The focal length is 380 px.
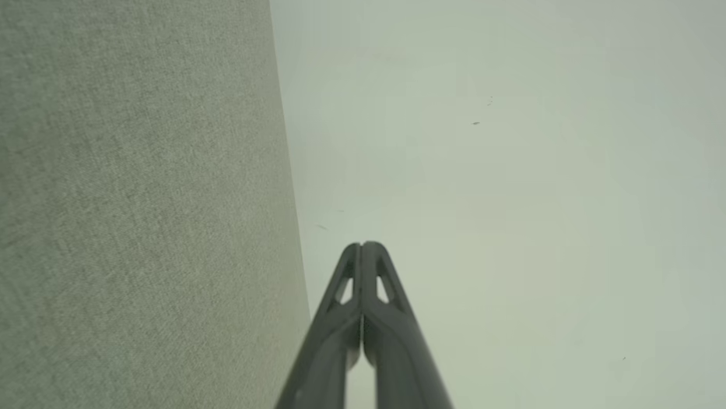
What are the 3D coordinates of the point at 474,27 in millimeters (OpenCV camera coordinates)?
(151, -239, 537)

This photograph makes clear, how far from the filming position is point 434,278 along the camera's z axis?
64.2 centimetres

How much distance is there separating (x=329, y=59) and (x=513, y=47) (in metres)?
0.256

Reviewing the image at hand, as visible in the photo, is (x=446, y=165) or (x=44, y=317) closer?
(x=44, y=317)

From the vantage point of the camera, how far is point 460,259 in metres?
0.633

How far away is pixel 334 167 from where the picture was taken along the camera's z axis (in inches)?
23.68

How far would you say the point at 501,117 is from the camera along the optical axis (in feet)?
1.904

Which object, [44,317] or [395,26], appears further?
[395,26]

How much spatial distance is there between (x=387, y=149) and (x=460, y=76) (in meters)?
0.146

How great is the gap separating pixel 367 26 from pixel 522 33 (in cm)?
21.1

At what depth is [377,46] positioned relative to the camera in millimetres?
536

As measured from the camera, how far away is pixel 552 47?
1.741 feet

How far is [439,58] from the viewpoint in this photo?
0.557m

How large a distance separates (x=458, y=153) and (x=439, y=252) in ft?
0.535

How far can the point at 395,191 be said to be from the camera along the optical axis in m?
0.610

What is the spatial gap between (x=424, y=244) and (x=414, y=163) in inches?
5.31

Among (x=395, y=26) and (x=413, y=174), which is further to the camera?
(x=413, y=174)

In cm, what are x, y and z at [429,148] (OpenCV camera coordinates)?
(10.2, -8.5, 59.4)

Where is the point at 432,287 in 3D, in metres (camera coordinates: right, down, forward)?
(0.120, 0.143, 0.641)

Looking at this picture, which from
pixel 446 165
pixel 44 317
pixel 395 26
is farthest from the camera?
pixel 446 165

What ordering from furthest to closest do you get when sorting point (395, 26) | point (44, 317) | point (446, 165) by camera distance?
point (446, 165), point (395, 26), point (44, 317)

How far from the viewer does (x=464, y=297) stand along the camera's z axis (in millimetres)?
627

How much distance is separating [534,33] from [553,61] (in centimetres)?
4.5
